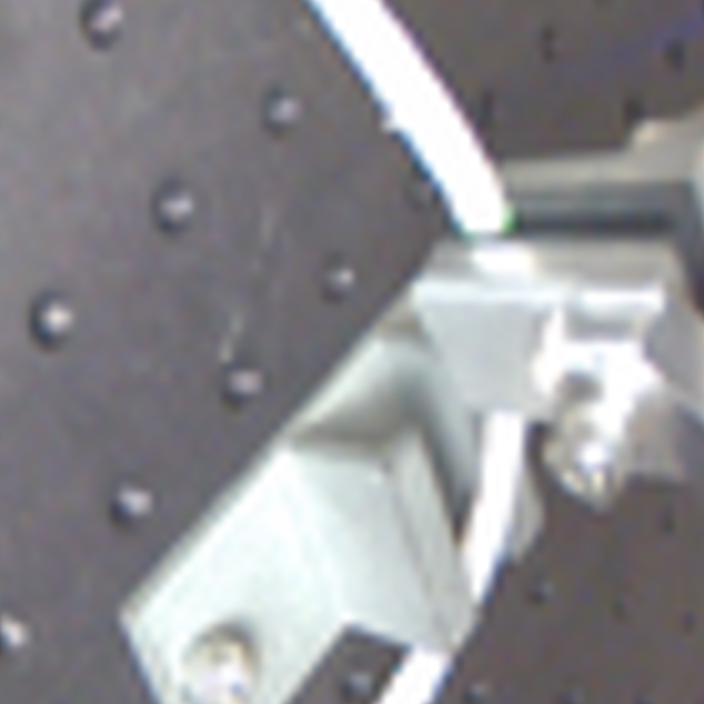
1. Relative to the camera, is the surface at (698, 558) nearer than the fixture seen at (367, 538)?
No.
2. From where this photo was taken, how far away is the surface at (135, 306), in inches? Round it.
~6in.
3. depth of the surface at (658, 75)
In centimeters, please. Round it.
~26cm.
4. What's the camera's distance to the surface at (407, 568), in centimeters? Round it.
~16cm.
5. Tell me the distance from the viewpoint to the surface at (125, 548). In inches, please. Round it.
~6in.
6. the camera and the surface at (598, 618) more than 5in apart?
Yes.
